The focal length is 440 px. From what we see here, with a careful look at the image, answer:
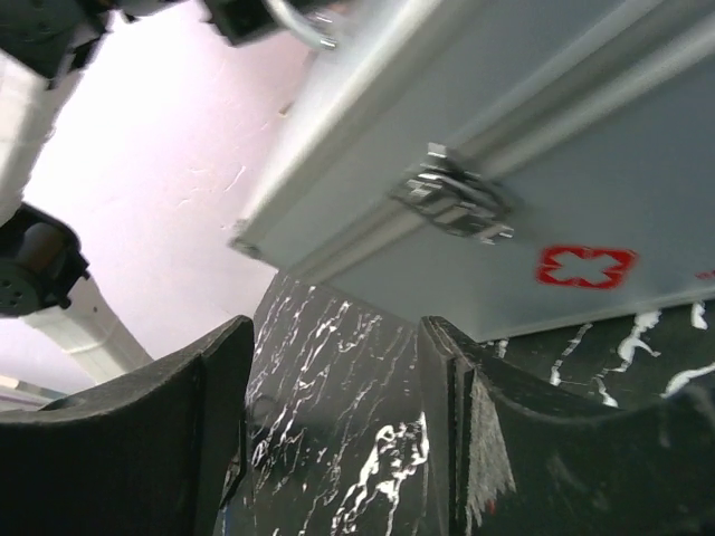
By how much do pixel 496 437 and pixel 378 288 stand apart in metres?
0.159

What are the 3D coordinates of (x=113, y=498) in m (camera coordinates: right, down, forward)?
(-0.037, 0.034, 0.065)

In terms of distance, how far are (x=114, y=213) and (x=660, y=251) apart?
0.841 metres

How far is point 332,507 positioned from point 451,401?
11.31 inches

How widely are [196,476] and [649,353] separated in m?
0.180

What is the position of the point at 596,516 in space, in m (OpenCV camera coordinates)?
(0.028, 0.029, 0.051)

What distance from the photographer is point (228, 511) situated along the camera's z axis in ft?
1.779

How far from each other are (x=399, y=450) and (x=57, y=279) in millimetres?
368

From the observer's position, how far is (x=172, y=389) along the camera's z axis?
0.085 m

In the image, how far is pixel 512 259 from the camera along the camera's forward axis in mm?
177

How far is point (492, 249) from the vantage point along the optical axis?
0.173 m

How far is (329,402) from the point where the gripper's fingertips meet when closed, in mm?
297

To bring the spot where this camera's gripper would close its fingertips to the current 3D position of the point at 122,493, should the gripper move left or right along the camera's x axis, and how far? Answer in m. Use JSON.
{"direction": "left", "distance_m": 0.028}

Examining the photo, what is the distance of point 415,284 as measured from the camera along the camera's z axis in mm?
217

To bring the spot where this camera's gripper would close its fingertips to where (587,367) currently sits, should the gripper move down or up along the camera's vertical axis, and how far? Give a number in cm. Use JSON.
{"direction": "down", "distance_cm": 2.8}

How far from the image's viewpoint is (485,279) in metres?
0.197

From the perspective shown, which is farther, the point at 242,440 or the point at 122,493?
the point at 242,440

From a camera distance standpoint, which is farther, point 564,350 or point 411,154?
point 564,350

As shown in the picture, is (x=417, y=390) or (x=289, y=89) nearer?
(x=417, y=390)

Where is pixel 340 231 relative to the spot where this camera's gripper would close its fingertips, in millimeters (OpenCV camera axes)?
(0, -34, 39)

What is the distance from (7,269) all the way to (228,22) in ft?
1.047

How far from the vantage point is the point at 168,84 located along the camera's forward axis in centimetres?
73.7

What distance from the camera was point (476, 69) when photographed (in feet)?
0.347

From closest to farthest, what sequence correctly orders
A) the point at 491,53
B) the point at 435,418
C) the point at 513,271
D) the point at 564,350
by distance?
the point at 491,53 < the point at 435,418 < the point at 513,271 < the point at 564,350

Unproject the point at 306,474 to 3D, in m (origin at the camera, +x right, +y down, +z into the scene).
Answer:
(-0.048, 0.187, 0.404)

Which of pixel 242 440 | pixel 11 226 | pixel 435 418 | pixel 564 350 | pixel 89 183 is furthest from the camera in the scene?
pixel 89 183

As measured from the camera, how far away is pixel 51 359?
2.735ft
